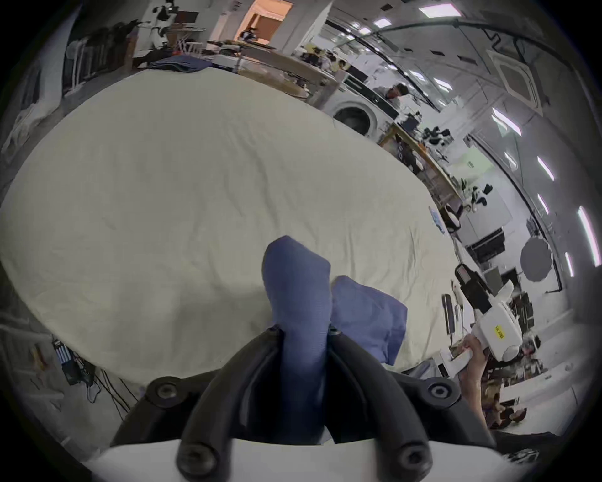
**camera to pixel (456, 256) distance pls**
About 893 mm.

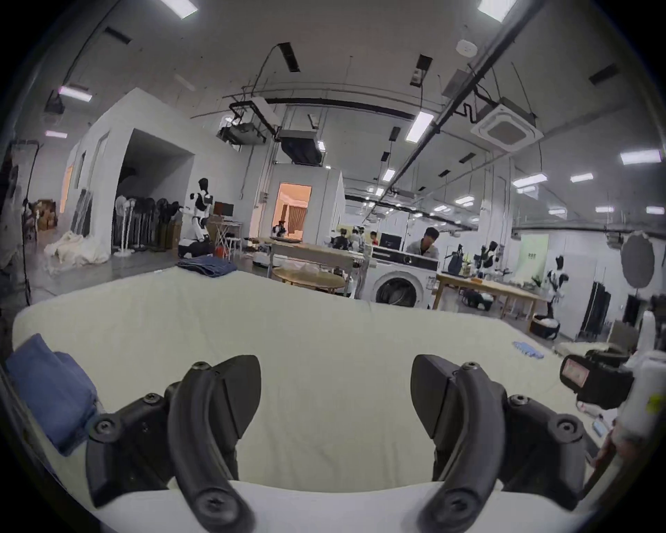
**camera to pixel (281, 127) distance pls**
About 4896 mm.

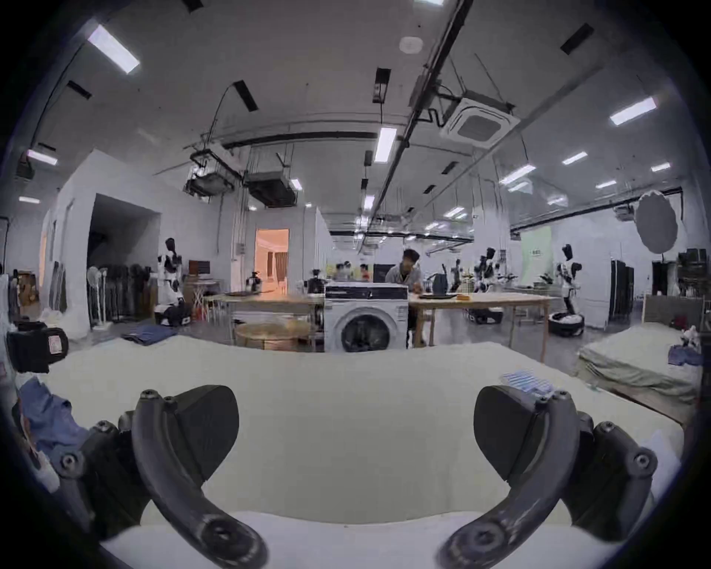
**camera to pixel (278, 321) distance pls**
About 1995 mm.

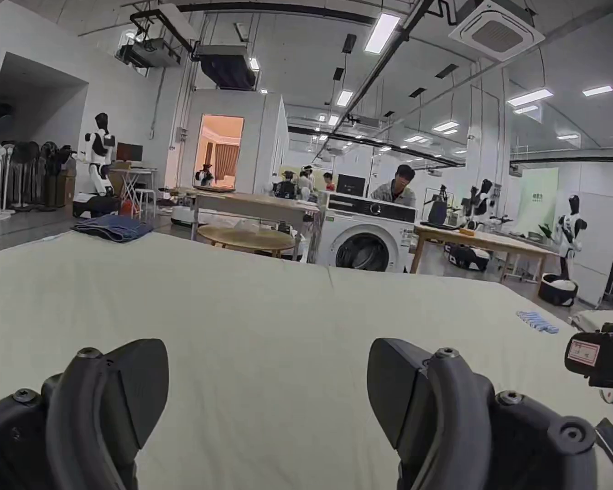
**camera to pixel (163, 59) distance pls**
About 4122 mm.

